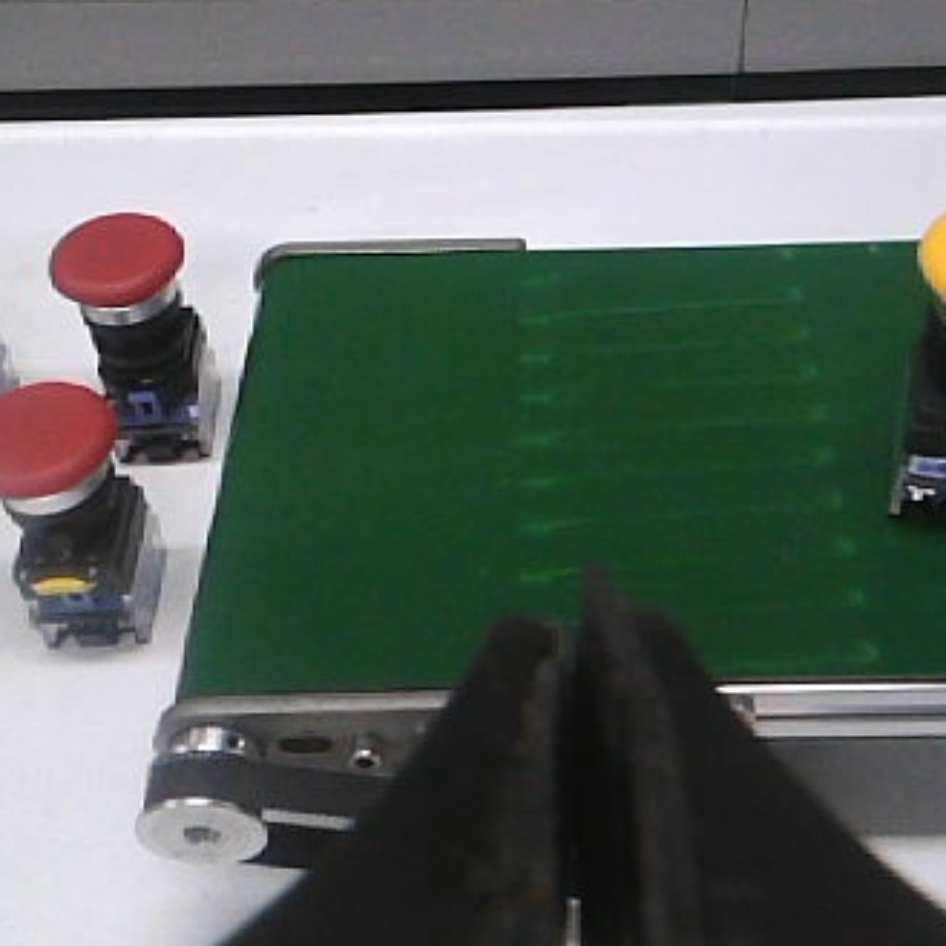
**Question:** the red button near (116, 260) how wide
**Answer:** 3.8 cm.

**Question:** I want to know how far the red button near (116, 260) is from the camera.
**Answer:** 40.9 cm.

